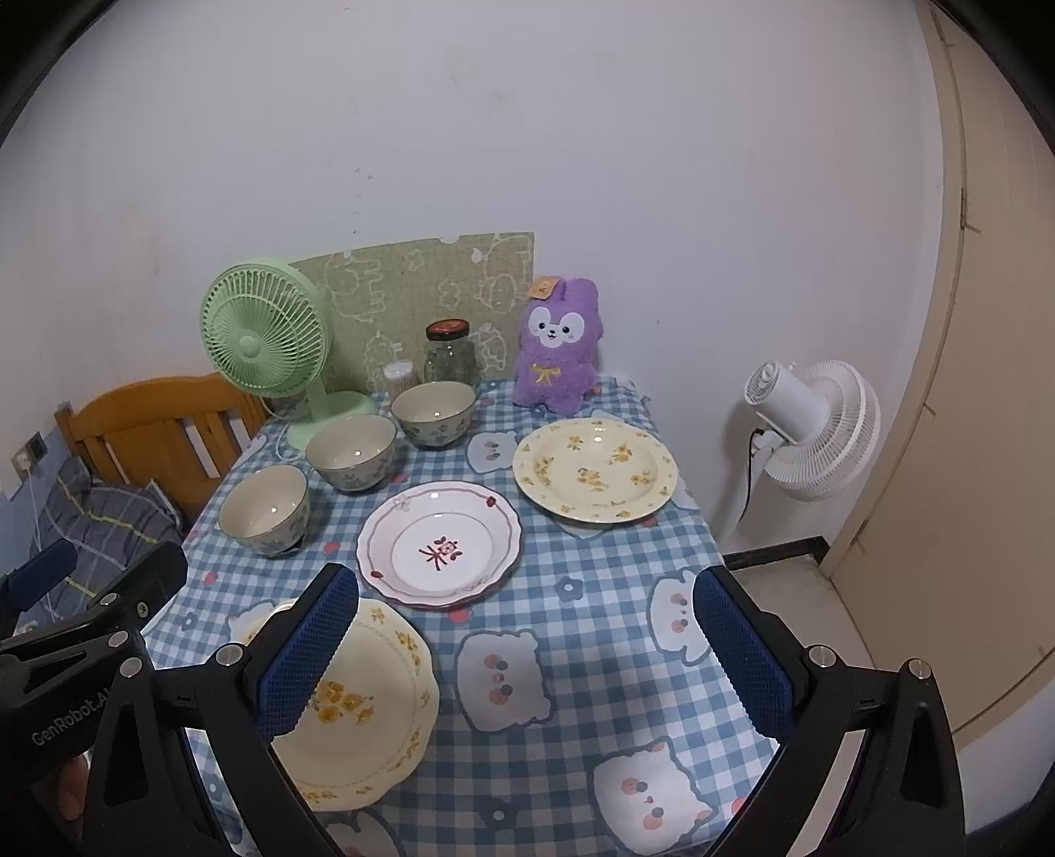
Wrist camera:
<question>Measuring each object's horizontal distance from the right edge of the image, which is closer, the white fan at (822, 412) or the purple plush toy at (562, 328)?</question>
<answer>the white fan</answer>
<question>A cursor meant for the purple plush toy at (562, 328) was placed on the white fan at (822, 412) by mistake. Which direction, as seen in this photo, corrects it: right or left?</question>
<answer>left</answer>
